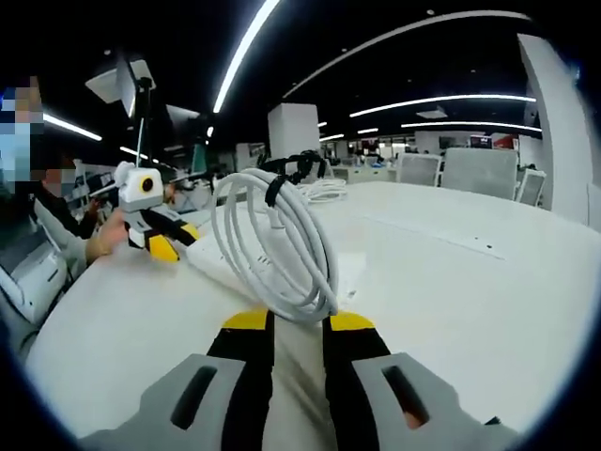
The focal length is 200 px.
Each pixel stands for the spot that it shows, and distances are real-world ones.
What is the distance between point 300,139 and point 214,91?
7.541ft

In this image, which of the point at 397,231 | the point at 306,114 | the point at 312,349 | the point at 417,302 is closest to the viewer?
the point at 312,349

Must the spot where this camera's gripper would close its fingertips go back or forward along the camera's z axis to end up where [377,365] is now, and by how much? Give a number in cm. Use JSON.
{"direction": "back", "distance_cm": 7.1}

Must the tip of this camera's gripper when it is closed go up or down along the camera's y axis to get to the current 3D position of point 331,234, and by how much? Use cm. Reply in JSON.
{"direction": "up", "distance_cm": 4.2}

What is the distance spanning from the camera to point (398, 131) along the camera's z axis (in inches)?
166.93

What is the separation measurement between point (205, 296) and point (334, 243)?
7.08 inches

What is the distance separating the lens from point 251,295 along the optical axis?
17.2cm

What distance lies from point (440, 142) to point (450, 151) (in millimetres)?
4133

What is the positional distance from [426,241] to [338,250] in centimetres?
13.8

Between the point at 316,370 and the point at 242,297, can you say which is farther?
the point at 242,297

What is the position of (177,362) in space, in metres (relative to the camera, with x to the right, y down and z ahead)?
(-0.084, 0.093, 0.092)

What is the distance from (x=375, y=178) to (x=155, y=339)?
107.03 inches

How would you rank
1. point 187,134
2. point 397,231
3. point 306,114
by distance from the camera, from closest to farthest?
point 397,231, point 187,134, point 306,114

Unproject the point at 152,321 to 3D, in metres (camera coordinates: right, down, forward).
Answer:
(-0.133, 0.086, 0.127)

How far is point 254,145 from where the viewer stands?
17.349 feet

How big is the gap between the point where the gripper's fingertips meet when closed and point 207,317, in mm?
94

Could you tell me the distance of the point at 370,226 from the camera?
334mm

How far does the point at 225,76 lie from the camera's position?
241.7 centimetres

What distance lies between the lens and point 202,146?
4.660ft

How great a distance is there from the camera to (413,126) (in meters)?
3.96

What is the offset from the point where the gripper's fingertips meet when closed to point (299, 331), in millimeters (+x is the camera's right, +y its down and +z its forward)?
(-12, 21, 3)

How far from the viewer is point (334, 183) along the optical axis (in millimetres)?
565

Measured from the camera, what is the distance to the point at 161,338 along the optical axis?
11.0cm

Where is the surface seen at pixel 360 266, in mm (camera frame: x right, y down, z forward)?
(66, 44, 208)

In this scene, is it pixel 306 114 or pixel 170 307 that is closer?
pixel 170 307

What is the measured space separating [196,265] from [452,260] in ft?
1.04

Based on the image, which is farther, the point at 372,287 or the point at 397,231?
the point at 397,231
